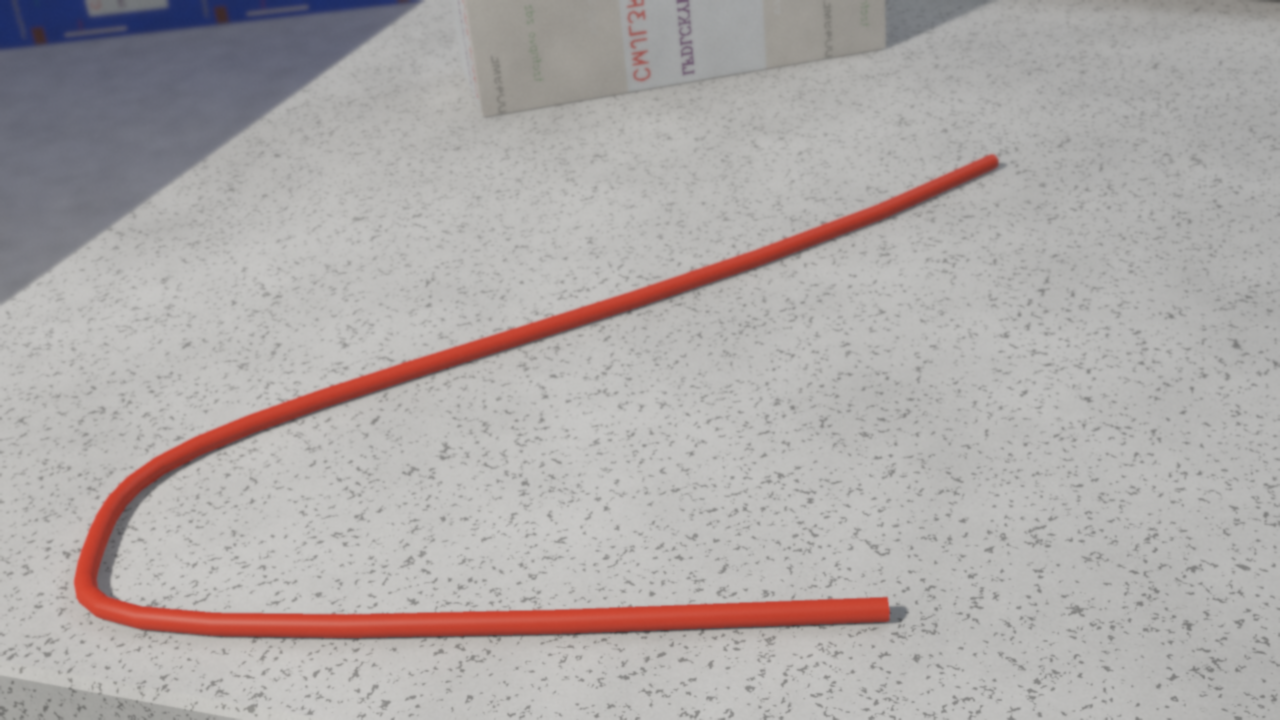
[request] Report the depth value at pixel (44, 181).
a. 2483 millimetres
b. 1621 millimetres
[reply] a. 2483 millimetres
[request] Distance from camera: which is greater, pixel (538, 72) or pixel (54, 128)?
a. pixel (54, 128)
b. pixel (538, 72)
[reply] a. pixel (54, 128)
[request] From the camera, how far is pixel (318, 399)?
a. 408 millimetres
b. 269 millimetres
c. 618 millimetres
[reply] a. 408 millimetres
